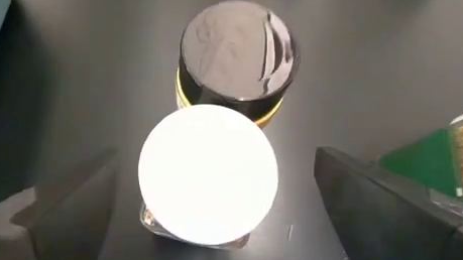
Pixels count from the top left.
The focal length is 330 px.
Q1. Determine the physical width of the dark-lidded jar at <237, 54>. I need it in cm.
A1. Approximately 4.2 centimetres.

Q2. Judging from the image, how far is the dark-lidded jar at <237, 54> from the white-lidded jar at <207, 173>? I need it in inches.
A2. I'd say 1.7 inches.

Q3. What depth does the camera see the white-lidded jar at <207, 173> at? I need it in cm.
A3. I'd say 10.1 centimetres.

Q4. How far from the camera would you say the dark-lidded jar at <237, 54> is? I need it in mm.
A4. The camera is 115 millimetres from the dark-lidded jar at <237, 54>.

